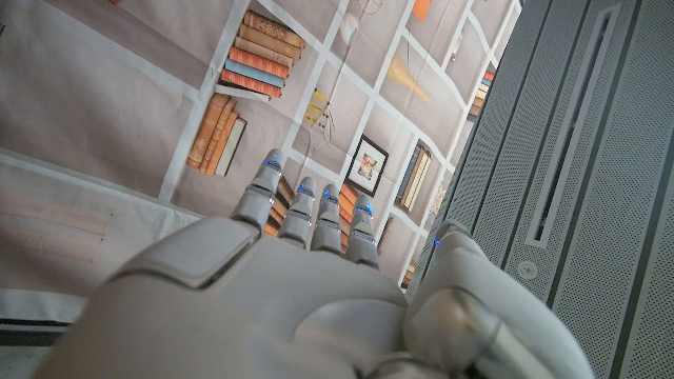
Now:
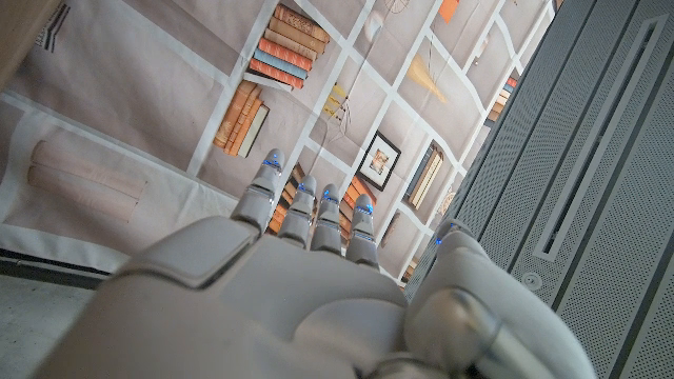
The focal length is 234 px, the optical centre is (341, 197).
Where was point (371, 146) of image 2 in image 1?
[357, 152]
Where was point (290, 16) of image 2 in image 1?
[261, 22]
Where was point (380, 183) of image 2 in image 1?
[370, 188]
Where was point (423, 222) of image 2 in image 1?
[418, 224]
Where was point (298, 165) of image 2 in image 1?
[283, 179]
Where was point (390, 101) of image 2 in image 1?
[373, 103]
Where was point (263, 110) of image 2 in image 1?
[240, 123]
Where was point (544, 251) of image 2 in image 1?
[536, 238]
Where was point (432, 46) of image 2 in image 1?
[409, 46]
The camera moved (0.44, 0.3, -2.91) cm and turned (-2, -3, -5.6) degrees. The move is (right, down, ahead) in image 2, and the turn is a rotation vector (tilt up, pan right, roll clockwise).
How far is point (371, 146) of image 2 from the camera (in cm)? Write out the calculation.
Same point in image 1: (357, 152)
Lens distortion: small
With the camera's turn undone = (357, 152) rotated by (2, 3, 5.6) degrees = (374, 146)
Shift in x = 374 − 371 = 3 px, too small to triangulate
Depth by eye ≈ 57.6 cm
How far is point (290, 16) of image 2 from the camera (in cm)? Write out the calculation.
Same point in image 1: (261, 22)
Lens distortion: small, but non-square pixels can throw off triangulation
Depth by eye ≈ 44.2 cm
